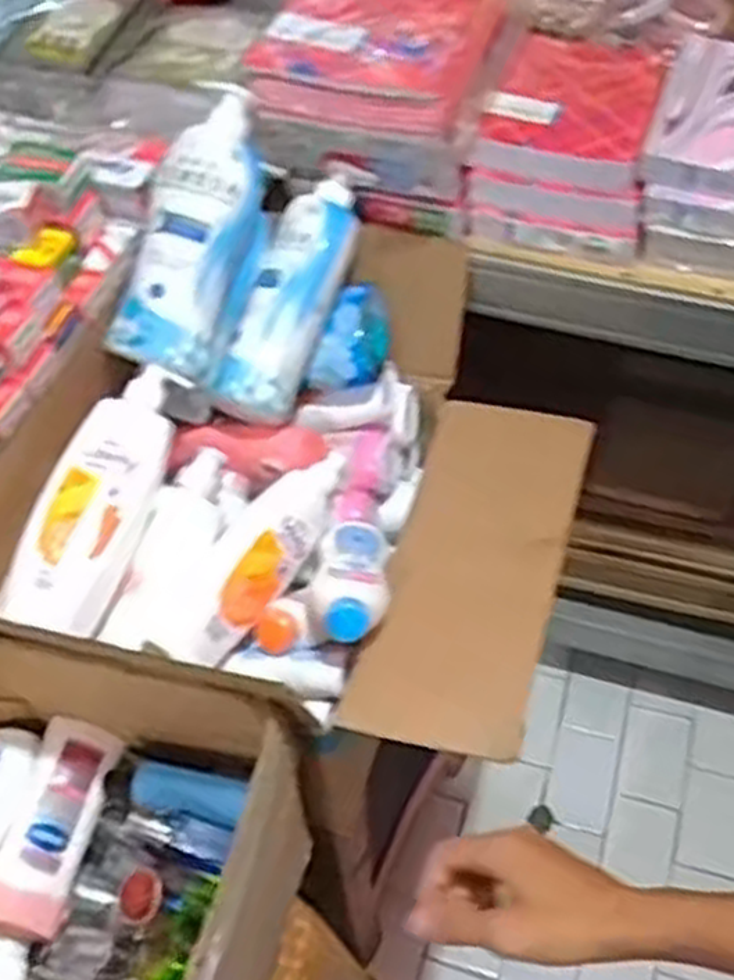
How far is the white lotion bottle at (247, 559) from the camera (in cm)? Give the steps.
Endpoints: (343, 456), (171, 657)
True size ≈ 22.0 cm
Apparent size = sqrt((343 - 171)^2 + (657 - 456)^2) = 265 px
Focal length ≈ 1030 px
Distance = focal length * true size / apparent size = 1030 * 22.0 / 265 = 85.5 cm
